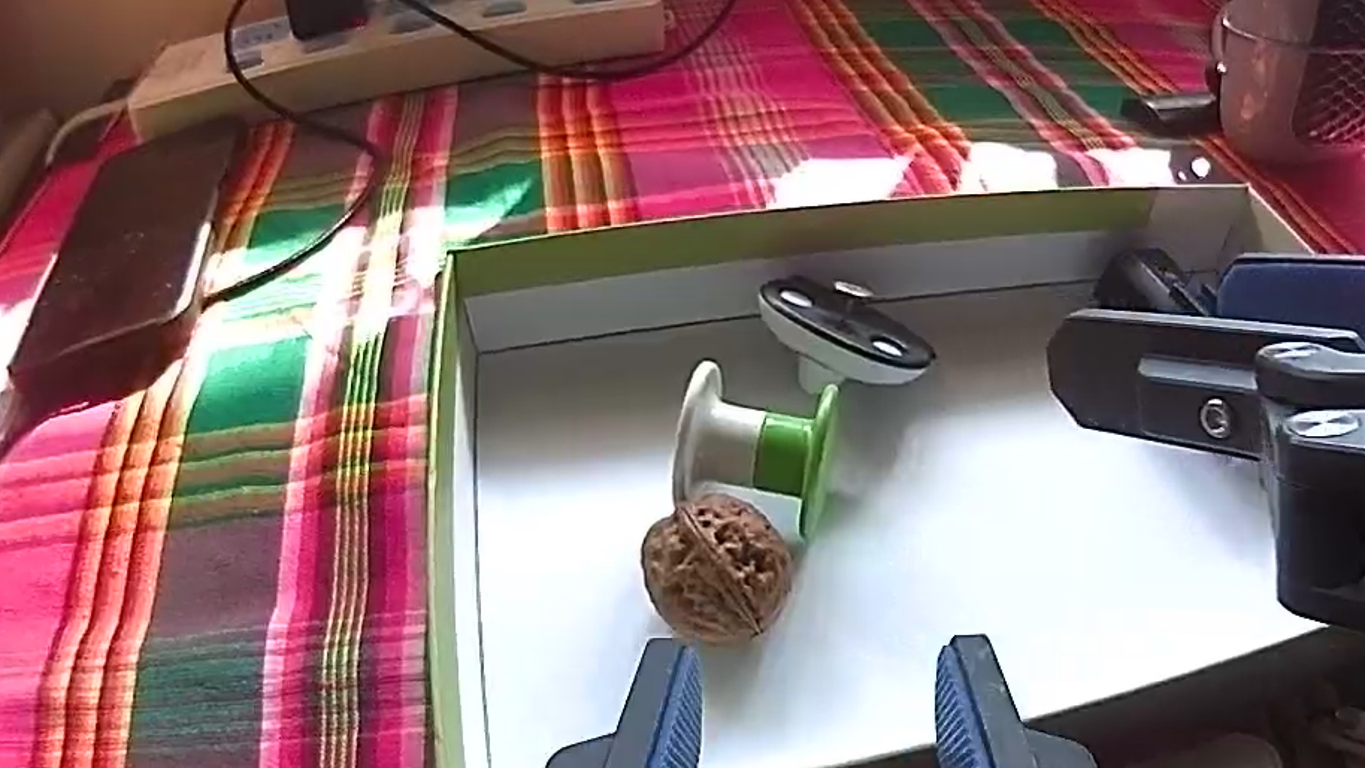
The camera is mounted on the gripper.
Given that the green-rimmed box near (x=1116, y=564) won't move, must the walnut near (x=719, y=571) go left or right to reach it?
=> right
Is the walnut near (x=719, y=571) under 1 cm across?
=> No
